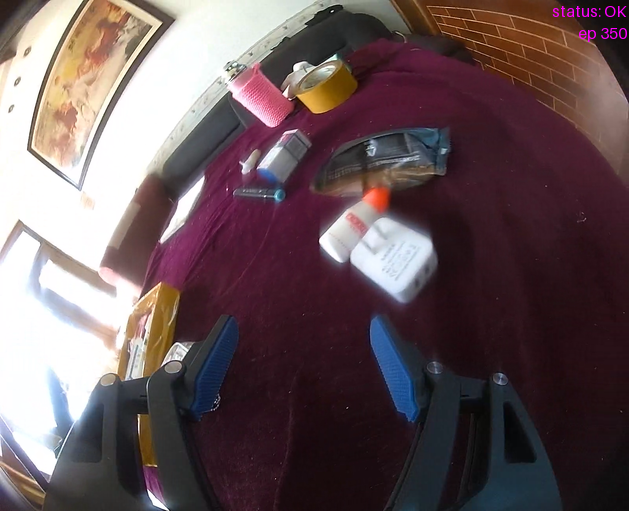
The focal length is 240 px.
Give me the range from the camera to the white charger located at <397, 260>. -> 14.0cm
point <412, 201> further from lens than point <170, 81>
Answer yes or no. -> No
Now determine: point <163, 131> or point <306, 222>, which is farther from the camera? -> Point <163, 131>
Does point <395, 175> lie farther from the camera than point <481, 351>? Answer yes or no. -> Yes
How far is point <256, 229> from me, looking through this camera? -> 31.2cm
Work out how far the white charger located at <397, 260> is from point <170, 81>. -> 189.0cm
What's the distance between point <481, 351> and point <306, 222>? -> 19.8cm
